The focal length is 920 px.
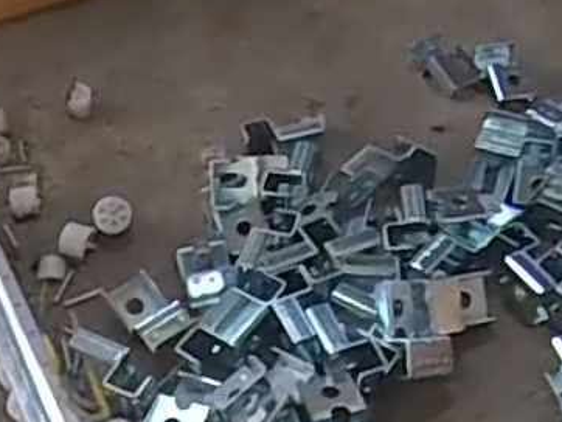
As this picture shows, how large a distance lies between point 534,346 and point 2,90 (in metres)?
0.66

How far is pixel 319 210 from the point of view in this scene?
869 millimetres

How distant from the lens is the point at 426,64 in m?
1.07

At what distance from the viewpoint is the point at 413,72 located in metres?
1.08

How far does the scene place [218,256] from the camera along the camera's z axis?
0.82 metres

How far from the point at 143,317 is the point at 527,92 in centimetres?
48.9

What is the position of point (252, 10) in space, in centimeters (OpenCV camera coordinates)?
(-3.7, -25.6, 119.0)

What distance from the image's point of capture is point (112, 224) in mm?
884

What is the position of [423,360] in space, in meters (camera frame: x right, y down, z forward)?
(0.113, 0.119, 0.733)

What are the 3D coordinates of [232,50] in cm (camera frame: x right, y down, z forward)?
(-5.9, -19.3, 112.0)

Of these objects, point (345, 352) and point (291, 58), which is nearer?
point (345, 352)

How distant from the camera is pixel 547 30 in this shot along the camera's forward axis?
110.6 centimetres

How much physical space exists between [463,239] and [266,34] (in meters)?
0.42

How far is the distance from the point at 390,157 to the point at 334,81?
0.607 ft

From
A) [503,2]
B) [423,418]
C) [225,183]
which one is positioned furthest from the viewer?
[503,2]

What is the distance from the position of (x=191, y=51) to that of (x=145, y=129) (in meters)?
0.15

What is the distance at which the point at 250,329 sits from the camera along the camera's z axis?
2.520 feet

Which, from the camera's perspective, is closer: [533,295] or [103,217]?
[533,295]

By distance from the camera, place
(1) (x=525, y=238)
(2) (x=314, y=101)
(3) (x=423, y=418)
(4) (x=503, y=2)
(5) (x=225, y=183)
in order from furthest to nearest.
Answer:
(4) (x=503, y=2)
(2) (x=314, y=101)
(5) (x=225, y=183)
(1) (x=525, y=238)
(3) (x=423, y=418)

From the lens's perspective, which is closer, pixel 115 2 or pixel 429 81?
pixel 429 81

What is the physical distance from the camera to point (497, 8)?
1180 mm

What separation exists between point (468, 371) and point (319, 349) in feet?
0.41

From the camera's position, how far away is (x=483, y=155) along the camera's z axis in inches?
36.55
